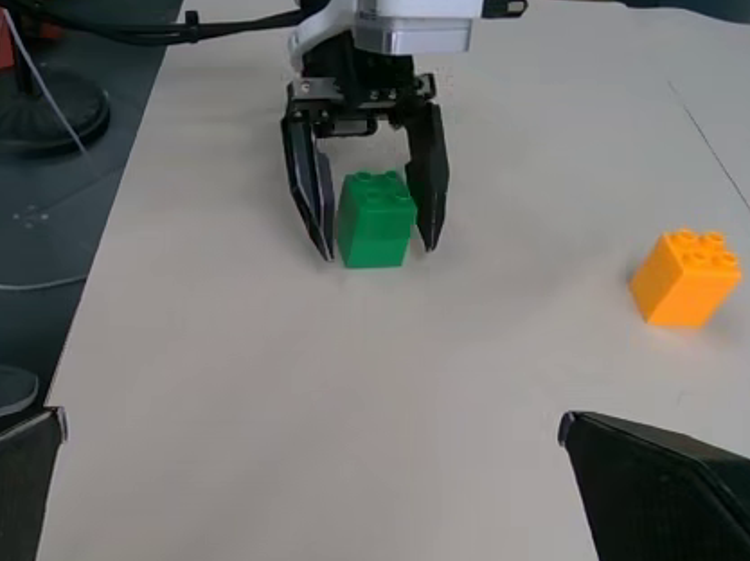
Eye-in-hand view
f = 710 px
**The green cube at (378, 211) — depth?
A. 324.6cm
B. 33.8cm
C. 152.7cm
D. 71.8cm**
B

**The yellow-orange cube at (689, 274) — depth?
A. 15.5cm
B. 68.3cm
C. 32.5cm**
C

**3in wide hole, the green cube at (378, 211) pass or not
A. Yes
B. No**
A

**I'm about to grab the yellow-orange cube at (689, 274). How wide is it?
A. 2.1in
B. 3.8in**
A

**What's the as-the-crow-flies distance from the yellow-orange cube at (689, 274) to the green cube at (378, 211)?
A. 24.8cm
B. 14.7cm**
B

